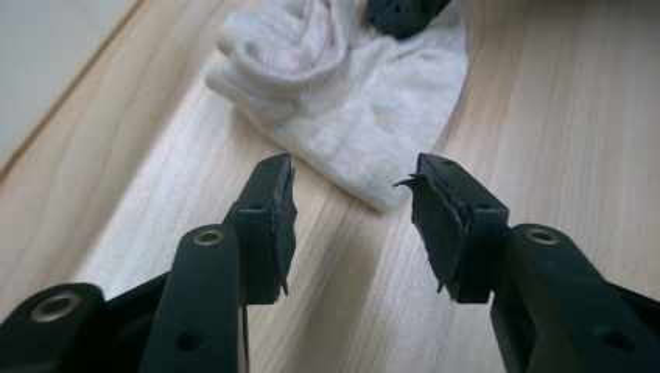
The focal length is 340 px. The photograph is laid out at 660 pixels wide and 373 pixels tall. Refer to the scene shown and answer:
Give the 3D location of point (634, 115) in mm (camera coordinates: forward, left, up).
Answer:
(164, -149, 35)

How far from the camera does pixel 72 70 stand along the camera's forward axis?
0.439ft

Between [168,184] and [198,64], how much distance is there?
0.187 feet

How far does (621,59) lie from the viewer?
176 millimetres

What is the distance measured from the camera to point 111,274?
116mm

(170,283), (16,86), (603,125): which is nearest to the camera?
(170,283)

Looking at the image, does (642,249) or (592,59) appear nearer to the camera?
(642,249)

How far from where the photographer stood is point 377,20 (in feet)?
0.483

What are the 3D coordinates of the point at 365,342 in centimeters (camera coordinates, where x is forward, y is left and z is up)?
(11.8, -1.2, -5.5)

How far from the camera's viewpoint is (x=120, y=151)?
0.433 ft

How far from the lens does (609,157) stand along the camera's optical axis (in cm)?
15.4

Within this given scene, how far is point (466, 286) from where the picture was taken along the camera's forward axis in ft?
0.261

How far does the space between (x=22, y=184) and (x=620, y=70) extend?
0.902ft

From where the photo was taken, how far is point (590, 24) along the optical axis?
0.183m

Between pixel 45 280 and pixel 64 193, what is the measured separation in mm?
31

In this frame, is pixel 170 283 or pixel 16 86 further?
pixel 16 86

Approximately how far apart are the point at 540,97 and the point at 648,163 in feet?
0.185

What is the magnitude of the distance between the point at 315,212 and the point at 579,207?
11.4cm

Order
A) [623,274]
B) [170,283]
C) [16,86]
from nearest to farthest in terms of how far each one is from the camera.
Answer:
[170,283] → [16,86] → [623,274]

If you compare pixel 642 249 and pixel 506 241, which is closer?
pixel 506 241

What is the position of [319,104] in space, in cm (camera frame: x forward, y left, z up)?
(13.5, 0.4, 3.3)

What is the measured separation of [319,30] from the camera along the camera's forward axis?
0.454ft

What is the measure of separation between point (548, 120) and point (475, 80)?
1.53 inches
